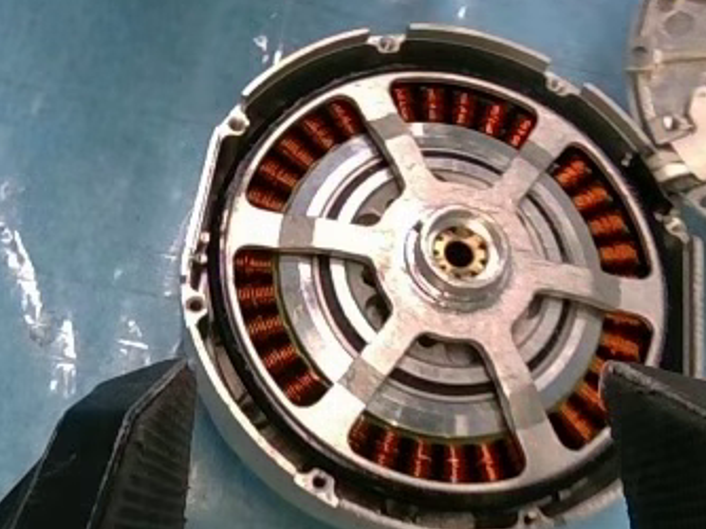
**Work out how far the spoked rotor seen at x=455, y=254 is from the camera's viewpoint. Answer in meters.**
0.155

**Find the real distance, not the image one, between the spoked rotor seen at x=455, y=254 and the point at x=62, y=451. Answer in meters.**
0.094

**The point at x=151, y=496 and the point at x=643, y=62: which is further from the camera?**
point at x=643, y=62

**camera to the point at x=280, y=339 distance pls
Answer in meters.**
0.145

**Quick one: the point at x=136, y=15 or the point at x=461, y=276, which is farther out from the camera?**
point at x=136, y=15

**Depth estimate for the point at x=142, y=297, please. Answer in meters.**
0.172

